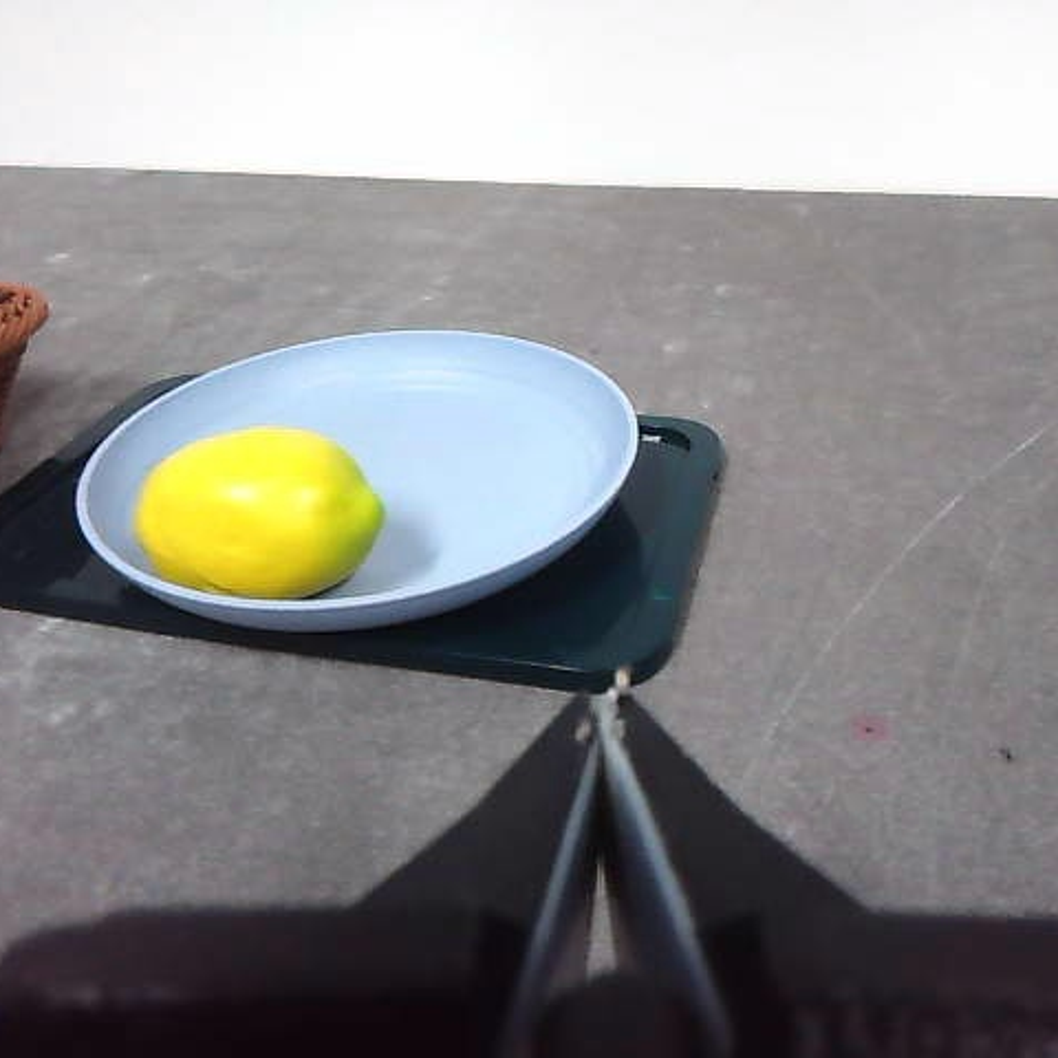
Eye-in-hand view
Prompt: With the gripper camera view in mind, would the lemon be wider than 13cm? (yes/no)
Response: No.

Prompt: As the image shows it, is the plate at (492, 441) left or right of the lemon?
Response: Right.

Prompt: Where is the black tray at (607, 607) vertically in the frame compared to the plate at (492, 441), up or down?
Response: Down.

Prompt: With respect to the lemon, is the black tray at (607, 607) on the right or the left as seen in the photo?
Response: Right.

